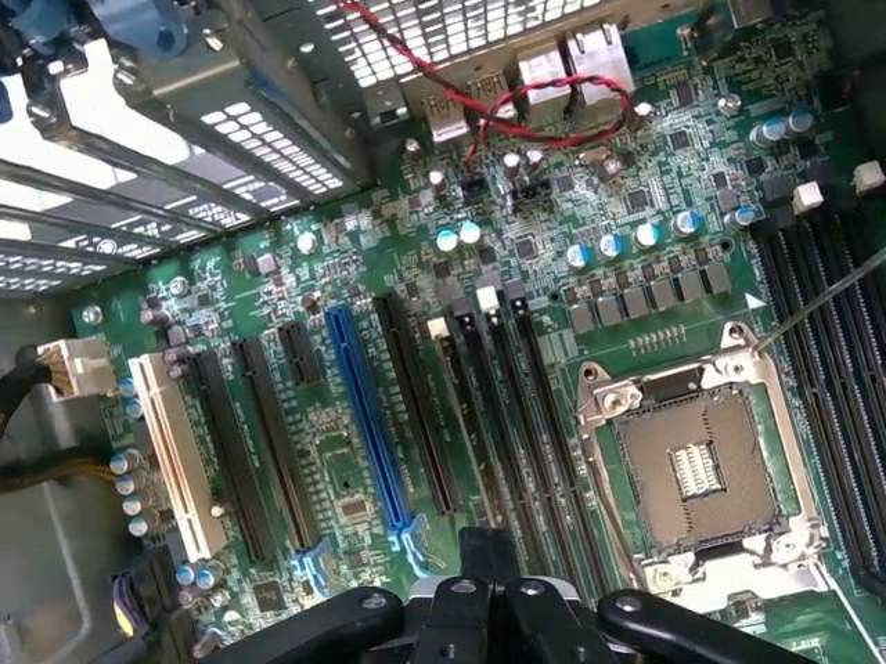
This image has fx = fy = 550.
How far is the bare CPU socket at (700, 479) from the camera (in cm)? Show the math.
True span ≈ 5.8 cm
Opposite edges: (677, 398), (718, 542)
Span in the image = √((718 - 677)² + (542 - 398)²) = 150 px
Depth = focal length × true span / span in the image = 550 × 5.8 / 150 = 21.3 cm
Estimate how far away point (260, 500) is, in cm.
22.9
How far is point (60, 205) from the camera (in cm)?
15.3
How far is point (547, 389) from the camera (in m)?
0.210
